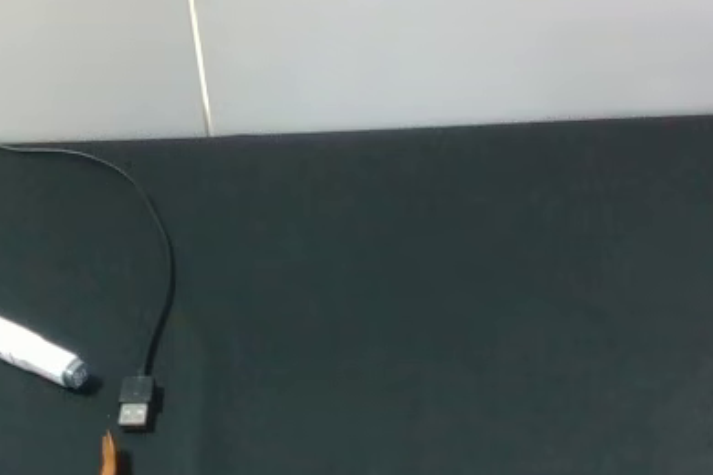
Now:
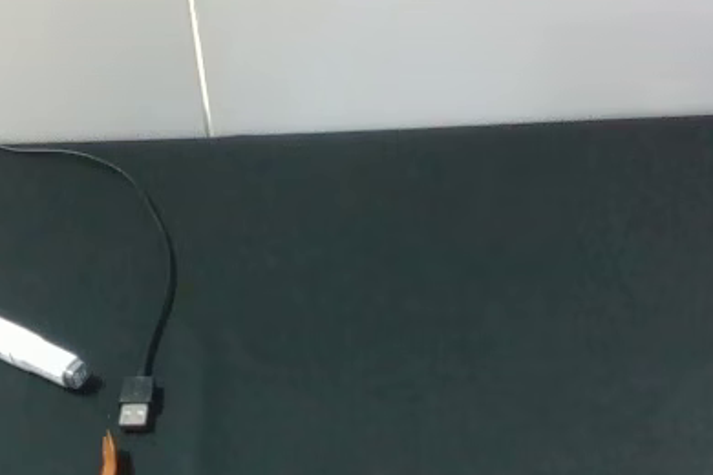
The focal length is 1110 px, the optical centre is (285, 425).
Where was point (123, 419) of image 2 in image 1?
[122, 418]
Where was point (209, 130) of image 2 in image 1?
[209, 130]
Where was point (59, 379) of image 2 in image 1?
[59, 378]
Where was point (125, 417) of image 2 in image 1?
[124, 416]
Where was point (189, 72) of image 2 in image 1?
[189, 71]
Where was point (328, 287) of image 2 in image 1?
[328, 287]
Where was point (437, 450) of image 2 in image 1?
[438, 450]
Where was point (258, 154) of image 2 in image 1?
[258, 154]
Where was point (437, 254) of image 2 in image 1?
[438, 254]
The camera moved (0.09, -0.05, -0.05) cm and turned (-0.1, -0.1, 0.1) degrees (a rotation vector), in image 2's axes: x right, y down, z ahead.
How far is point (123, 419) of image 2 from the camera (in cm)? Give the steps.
In image 1: (122, 418)
Lens distortion: small
Without the rotation = (122, 418) rotated by (0.1, 0.1, -0.1) degrees = (124, 416)
Parallax in y = 416 − 419 = -3 px, too small to triangulate
Depth ≈ 50.3 cm
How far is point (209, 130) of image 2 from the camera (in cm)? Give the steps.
In image 1: (209, 130)
Lens distortion: small
Without the rotation = (209, 130) rotated by (0.1, 0.1, -0.1) degrees = (210, 128)
Parallax in y = 128 − 130 = -2 px, too small to triangulate
Depth ≈ 66.5 cm
